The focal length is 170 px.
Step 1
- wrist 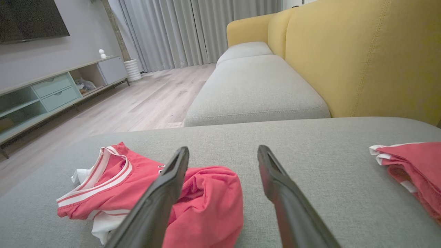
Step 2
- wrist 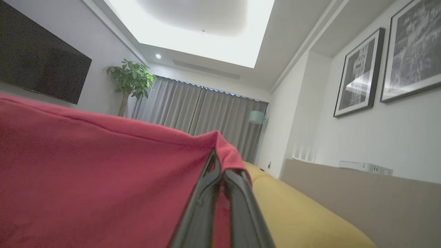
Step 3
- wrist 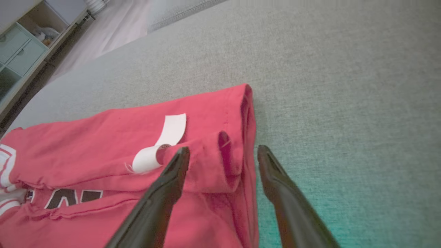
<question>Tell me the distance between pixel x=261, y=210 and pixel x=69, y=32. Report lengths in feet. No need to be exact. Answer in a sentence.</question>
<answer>They're about 11 ft apart.</answer>
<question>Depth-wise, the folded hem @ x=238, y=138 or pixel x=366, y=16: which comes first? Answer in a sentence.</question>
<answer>It looks like the folded hem @ x=238, y=138 is nearer.</answer>
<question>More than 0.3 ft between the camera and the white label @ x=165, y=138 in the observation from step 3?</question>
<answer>Yes.</answer>
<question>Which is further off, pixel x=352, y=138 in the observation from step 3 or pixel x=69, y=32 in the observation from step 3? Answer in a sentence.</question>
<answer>I think pixel x=69, y=32 in the observation from step 3.</answer>
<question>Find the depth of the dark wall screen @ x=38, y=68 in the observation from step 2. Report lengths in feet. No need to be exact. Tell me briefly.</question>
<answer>Close to 6 ft.</answer>
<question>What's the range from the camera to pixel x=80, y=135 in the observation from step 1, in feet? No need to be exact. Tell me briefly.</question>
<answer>Somewhere near 5 ft.</answer>
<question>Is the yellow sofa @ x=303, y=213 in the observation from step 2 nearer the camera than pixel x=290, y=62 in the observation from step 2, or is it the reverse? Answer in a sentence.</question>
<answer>The yellow sofa @ x=303, y=213 in the observation from step 2 is closer to the camera.</answer>
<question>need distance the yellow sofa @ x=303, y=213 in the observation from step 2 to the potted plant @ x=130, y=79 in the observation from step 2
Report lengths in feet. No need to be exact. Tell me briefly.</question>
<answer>Approximately 11 ft.</answer>
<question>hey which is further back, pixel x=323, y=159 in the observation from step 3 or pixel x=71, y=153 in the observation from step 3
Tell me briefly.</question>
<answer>Probably pixel x=71, y=153 in the observation from step 3.</answer>
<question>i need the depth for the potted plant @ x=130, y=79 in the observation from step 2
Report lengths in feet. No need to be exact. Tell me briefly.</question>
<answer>Close to 10 ft.</answer>
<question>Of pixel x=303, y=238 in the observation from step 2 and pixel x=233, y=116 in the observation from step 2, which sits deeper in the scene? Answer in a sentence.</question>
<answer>The farther one is pixel x=233, y=116 in the observation from step 2.</answer>
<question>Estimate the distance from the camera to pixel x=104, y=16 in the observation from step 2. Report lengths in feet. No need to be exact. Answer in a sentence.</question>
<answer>It's about 8 ft away.</answer>
